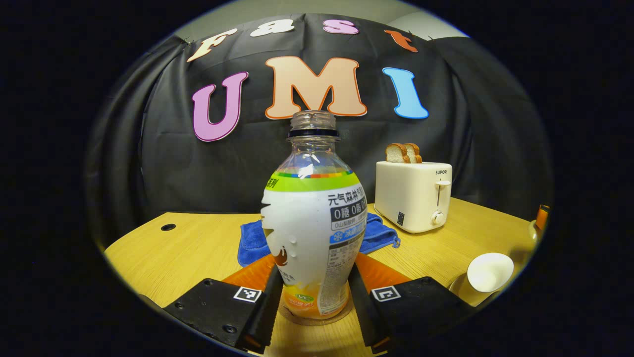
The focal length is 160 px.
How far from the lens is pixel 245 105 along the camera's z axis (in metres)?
0.449

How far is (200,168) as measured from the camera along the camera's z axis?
0.468 metres

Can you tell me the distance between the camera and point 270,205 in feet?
0.252

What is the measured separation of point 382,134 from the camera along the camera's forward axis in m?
0.514

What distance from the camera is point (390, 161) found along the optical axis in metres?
0.366

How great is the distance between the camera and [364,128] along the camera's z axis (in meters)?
0.502

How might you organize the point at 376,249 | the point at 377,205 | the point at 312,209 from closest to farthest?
the point at 312,209 → the point at 376,249 → the point at 377,205

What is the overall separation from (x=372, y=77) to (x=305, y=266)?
2.279 ft

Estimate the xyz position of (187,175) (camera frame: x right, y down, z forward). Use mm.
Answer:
(-496, -24, 460)

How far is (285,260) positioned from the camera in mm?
81

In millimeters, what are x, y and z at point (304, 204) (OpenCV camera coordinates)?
(-5, 12, 71)

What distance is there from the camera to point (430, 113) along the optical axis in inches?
20.74

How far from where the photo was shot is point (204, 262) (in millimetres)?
192

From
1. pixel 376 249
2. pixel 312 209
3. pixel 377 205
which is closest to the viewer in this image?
pixel 312 209

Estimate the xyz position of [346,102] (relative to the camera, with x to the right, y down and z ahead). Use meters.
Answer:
(0.102, -0.307, 0.475)

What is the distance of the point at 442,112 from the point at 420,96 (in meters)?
0.171

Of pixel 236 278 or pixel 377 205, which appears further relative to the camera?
pixel 377 205

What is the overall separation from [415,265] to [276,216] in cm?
23.5

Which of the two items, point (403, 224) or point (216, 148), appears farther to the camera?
point (216, 148)

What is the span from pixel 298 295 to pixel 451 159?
887mm

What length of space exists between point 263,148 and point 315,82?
32.0 centimetres

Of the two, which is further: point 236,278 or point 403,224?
point 403,224

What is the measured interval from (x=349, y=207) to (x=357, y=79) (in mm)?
612
